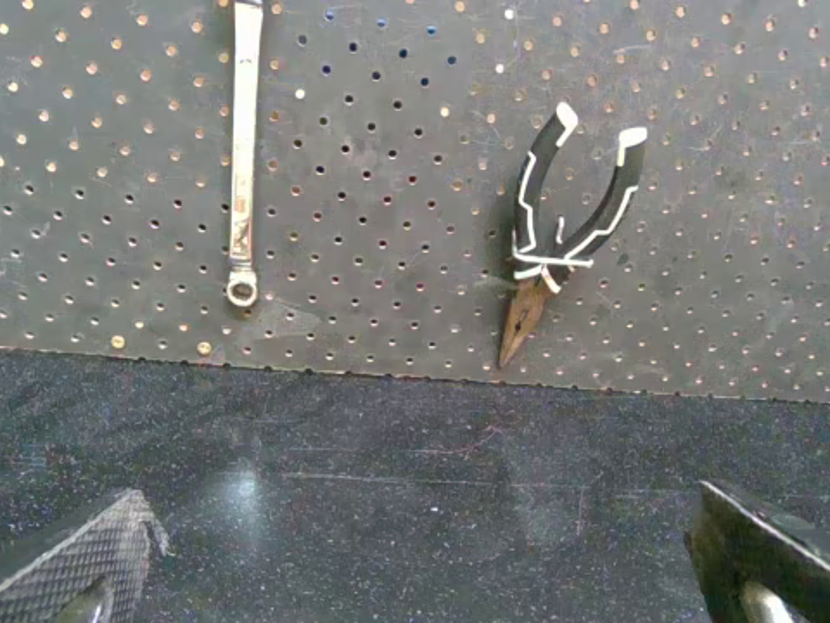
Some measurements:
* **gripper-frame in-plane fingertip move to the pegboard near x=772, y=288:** Right: 22 centimetres; down: 7 centimetres
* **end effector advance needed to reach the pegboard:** 28 centimetres
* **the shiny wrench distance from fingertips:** 27 centimetres
